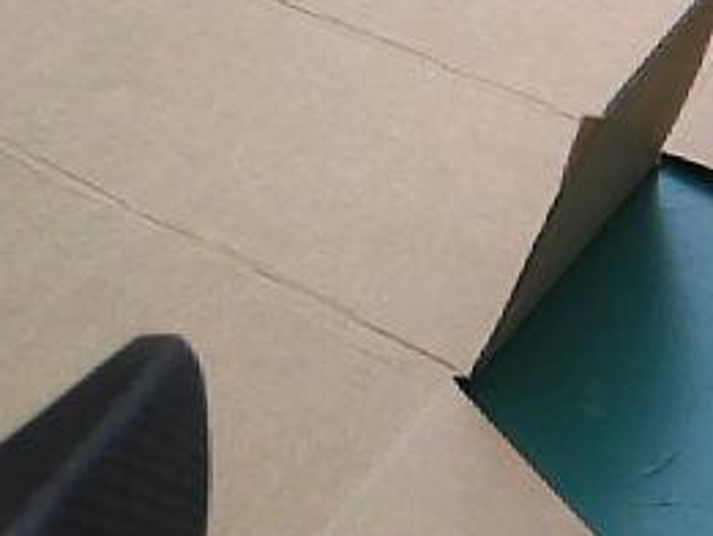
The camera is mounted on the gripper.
nearer the camera, the spot at <490, 228> or the spot at <536, 34>: the spot at <490, 228>
nearer the camera, the spot at <244, 392> or the spot at <249, 159>: the spot at <244, 392>
nearer the camera, the spot at <143, 211> or the spot at <405, 515>: the spot at <405, 515>
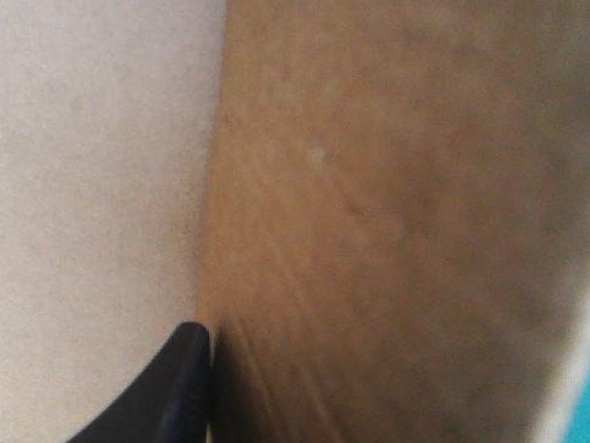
nearer the camera, the spot at <429, 415> or the pale floor near <28, 188>: the spot at <429, 415>
nearer the camera, the spot at <7, 363> or the spot at <127, 31>: the spot at <127, 31>
nearer the camera, the spot at <51, 315> or the spot at <75, 36>: the spot at <75, 36>
